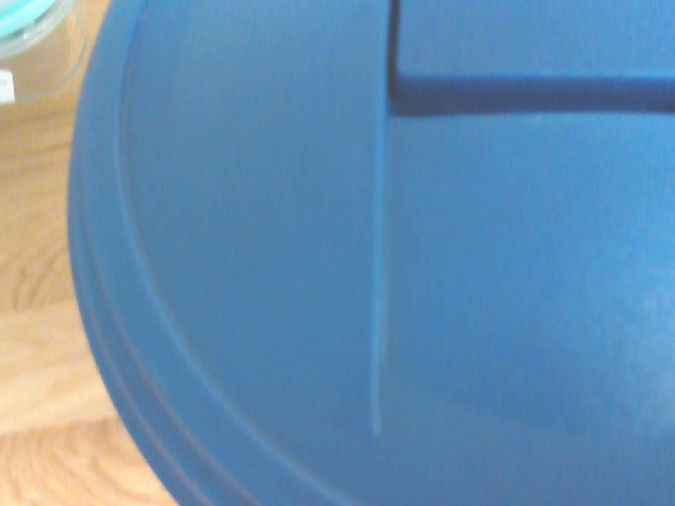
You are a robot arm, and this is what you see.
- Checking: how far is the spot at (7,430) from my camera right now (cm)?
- around 31.0 cm
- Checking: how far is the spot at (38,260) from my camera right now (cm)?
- around 33.7 cm
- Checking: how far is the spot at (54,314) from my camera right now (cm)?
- around 32.7 cm
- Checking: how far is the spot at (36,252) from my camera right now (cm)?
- around 33.9 cm
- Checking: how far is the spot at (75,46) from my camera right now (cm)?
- around 35.4 cm
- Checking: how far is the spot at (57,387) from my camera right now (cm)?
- around 31.5 cm
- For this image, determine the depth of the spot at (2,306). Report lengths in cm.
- around 33.0 cm
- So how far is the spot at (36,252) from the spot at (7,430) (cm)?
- around 7.2 cm
